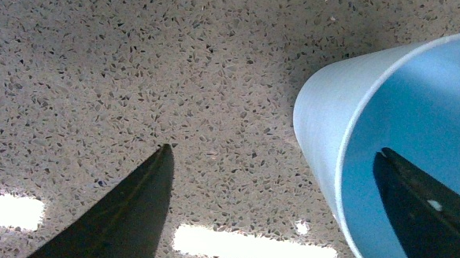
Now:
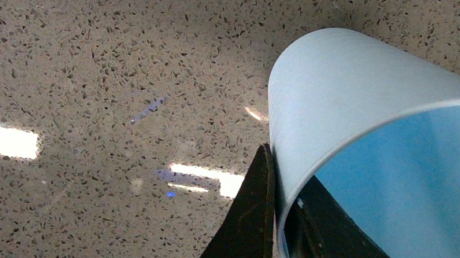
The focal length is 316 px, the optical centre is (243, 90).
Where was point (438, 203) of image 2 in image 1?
out of view
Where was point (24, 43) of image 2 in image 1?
out of view
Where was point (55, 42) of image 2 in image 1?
out of view
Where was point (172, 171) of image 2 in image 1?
out of view
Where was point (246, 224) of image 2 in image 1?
on the gripper
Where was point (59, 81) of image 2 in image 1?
out of view
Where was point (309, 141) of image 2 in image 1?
moved
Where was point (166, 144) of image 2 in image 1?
out of view
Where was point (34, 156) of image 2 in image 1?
out of view
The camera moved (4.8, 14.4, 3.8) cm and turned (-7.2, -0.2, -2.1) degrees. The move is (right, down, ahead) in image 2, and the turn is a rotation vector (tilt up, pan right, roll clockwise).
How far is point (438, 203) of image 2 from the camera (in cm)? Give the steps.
In image 1: out of view, so can't triangulate
Depth by eye ≈ 11.3 cm
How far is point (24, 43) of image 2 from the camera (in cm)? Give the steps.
In image 1: out of view, so can't triangulate
Depth by eye ≈ 15.1 cm
